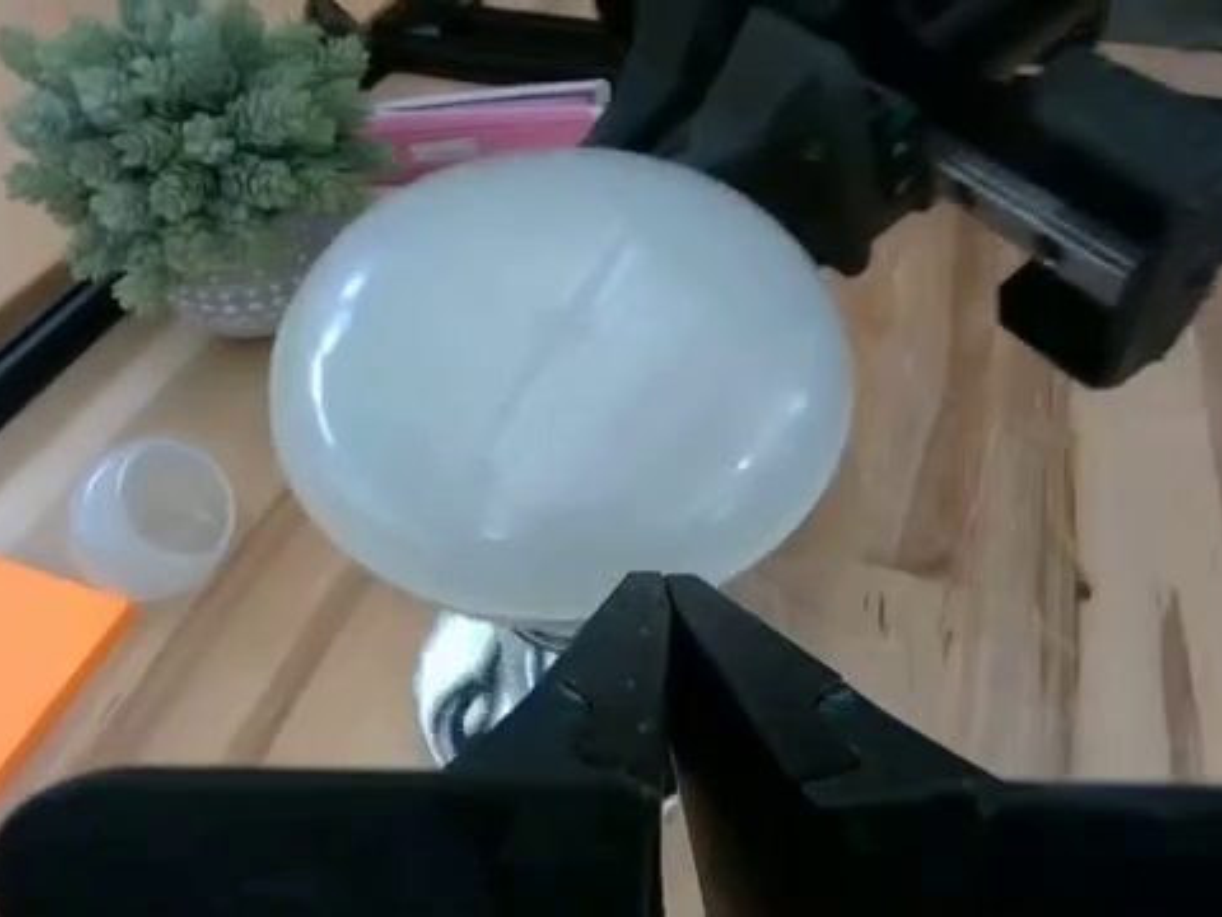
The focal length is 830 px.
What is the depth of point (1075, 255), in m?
0.14
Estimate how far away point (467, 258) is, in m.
0.14
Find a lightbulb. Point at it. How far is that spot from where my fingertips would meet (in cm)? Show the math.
Where the fingertips would meet: pixel (638, 611), depth ≈ 11.0 cm
Lightbulb: pixel (563, 355), depth ≈ 13.6 cm
Ahead = object depth - fingertip depth = 13.6 - 11.0 = 2.6 cm
Right of the fingertips ≈ -1.0 cm
Down from the fingertips ≈ -3.7 cm
Total distance = √(ahead² + right² + down²) = √(2.6² + (-1.0)² + (-3.7)²) = 4.6 cm
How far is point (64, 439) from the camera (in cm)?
35.6
